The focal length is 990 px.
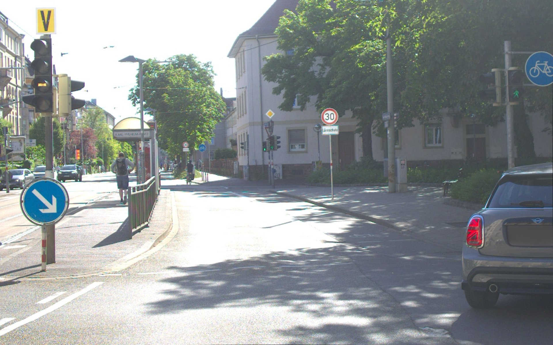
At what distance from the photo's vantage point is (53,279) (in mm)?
13050

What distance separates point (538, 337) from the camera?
8466 millimetres

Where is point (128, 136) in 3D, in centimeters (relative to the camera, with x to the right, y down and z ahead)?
(-495, -110, 3348)

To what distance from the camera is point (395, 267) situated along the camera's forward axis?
45.0 feet

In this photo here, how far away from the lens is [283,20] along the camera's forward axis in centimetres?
7052

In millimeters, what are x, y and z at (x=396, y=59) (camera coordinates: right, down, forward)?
(4528, -4058, 36786)

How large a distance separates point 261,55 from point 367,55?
21.5 meters

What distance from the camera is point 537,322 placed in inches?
358

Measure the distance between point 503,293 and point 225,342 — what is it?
254 centimetres

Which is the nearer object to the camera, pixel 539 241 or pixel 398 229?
pixel 539 241

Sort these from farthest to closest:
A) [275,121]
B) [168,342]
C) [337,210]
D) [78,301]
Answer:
[275,121]
[337,210]
[78,301]
[168,342]

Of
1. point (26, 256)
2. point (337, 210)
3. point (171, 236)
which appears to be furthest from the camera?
point (337, 210)

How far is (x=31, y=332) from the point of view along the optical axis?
29.0 ft

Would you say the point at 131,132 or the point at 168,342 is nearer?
the point at 168,342

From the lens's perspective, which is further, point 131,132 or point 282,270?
point 131,132

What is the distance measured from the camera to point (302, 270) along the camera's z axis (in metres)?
13.6

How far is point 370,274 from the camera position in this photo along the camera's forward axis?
13106mm

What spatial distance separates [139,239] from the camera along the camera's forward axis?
18.1m

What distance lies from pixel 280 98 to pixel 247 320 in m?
60.8

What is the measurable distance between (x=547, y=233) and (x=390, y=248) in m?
8.55

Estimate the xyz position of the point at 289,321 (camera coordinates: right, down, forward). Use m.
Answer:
(0.14, 1.43, 9.29)

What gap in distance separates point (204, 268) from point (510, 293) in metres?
5.96

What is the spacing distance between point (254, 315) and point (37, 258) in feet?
20.8
